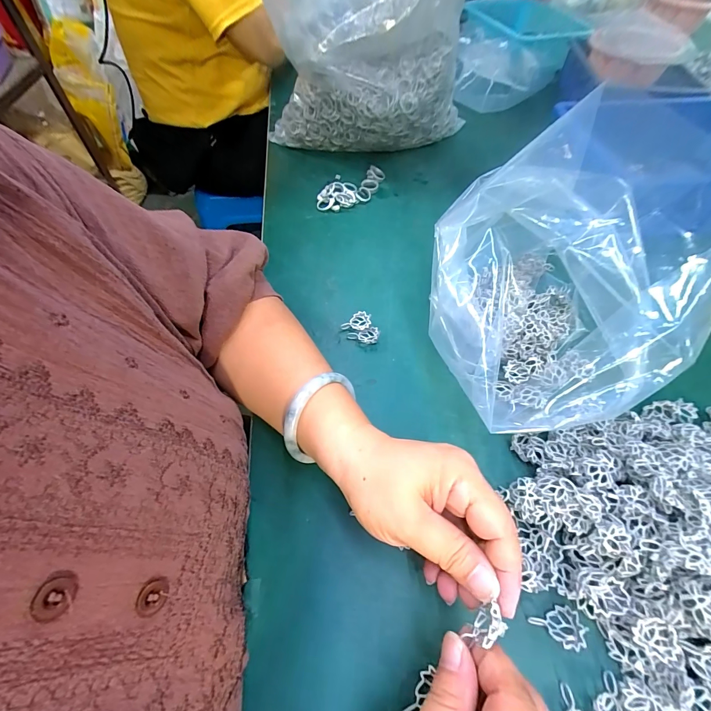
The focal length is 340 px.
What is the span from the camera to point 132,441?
15.6 cm

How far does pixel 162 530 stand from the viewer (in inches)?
6.10

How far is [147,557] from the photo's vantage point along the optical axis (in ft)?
0.488

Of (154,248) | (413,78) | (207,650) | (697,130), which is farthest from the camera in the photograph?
(697,130)

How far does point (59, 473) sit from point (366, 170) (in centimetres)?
49.3

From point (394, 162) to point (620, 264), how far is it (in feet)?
1.223

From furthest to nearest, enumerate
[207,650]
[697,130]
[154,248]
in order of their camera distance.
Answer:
[697,130] → [154,248] → [207,650]

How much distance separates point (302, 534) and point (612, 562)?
8.23 inches

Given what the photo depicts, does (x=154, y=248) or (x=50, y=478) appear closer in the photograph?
(x=50, y=478)

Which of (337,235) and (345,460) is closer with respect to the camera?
(345,460)

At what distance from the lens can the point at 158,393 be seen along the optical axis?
17.7cm

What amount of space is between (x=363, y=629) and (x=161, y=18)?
0.897 meters

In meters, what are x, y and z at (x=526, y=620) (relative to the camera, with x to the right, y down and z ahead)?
(0.112, 0.174, 0.226)

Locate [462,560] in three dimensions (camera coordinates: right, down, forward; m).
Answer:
(0.055, 0.105, 0.177)

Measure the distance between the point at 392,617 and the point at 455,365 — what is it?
0.199 meters

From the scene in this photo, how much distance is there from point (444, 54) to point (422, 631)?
1.978ft

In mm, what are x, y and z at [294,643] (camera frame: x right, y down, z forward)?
(-38, 182, 218)

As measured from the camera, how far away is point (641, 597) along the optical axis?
0.218m

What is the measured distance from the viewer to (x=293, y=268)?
1.332 ft

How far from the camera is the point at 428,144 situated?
56.5cm

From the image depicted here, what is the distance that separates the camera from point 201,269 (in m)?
0.241

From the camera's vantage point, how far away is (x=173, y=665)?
14.7 cm

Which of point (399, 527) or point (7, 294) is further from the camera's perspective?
point (399, 527)
